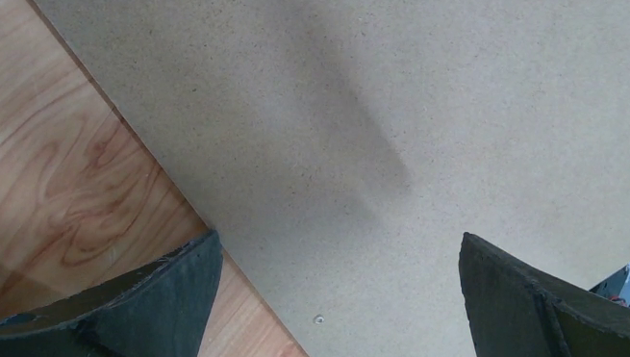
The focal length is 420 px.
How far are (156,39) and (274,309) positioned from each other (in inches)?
4.35

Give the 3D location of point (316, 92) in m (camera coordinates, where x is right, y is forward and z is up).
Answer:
(0.001, 0.149, 0.030)

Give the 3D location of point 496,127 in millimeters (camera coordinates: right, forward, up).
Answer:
(79, 175, 22)

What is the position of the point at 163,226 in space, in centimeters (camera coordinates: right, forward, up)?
(-5.1, 14.2, -1.6)

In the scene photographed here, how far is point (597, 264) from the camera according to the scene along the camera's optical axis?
23.3 centimetres

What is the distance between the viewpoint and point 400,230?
0.179 meters

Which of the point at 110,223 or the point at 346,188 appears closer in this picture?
the point at 110,223

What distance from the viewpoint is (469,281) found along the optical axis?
131 mm

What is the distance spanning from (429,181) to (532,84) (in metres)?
0.060

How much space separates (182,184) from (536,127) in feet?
0.496

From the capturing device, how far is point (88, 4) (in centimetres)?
11.9

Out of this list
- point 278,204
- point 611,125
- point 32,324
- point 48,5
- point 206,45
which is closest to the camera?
point 32,324

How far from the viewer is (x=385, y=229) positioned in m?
0.176

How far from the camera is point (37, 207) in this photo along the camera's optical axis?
12.1 cm

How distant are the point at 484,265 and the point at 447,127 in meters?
0.068

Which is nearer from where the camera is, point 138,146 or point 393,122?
point 138,146

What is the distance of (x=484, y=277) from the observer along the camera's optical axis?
0.119m

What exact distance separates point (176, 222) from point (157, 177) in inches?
0.68

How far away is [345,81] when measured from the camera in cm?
15.0

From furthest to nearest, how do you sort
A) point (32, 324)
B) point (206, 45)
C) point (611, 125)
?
point (611, 125)
point (206, 45)
point (32, 324)

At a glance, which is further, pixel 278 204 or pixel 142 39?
pixel 278 204

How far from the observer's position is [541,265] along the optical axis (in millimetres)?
218

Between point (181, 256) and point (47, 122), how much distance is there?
0.170 feet
